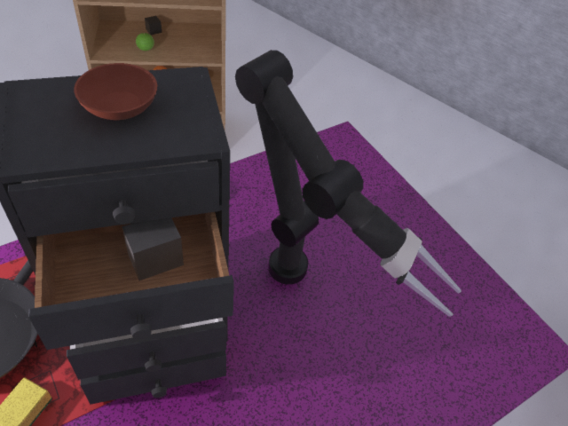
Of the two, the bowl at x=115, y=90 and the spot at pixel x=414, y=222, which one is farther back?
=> the spot at pixel x=414, y=222
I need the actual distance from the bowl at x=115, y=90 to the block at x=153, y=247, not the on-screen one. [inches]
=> 8.9 in
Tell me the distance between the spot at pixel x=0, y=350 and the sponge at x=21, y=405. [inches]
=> 5.9 in
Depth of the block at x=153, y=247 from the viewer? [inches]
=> 30.3 in
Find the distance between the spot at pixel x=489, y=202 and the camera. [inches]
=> 106.5 in
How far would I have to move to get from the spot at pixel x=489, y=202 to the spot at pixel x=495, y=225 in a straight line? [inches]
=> 5.9 in
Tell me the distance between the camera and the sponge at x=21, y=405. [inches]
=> 38.1 in
